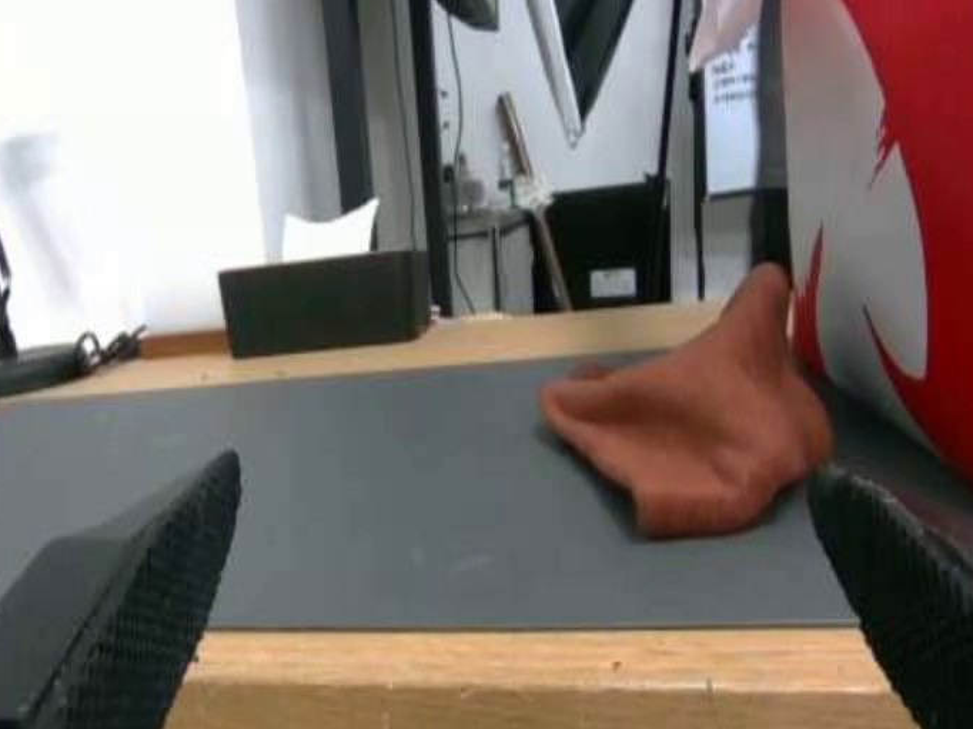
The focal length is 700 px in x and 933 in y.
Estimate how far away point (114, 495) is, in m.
0.413
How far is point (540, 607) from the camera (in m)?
0.247
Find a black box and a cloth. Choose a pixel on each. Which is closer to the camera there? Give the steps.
Black box: pixel (340, 300), depth ≈ 80.3 cm
Cloth: pixel (711, 425), depth ≈ 30.4 cm
Comparison: 30.4 < 80.3
Closer: cloth
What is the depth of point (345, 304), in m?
0.803
